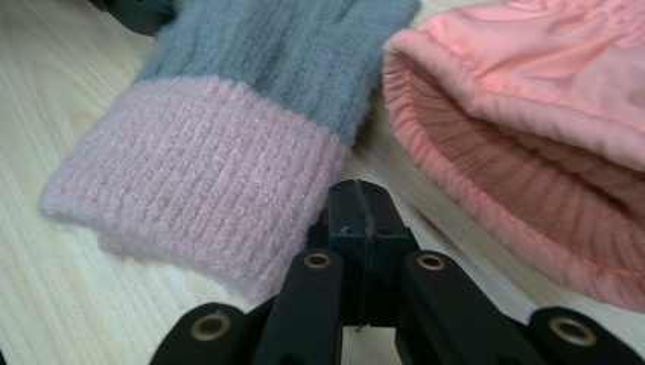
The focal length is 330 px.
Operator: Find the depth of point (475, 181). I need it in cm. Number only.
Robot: 10.3
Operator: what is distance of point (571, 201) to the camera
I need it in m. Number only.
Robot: 0.087
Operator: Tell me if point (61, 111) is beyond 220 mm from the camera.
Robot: no
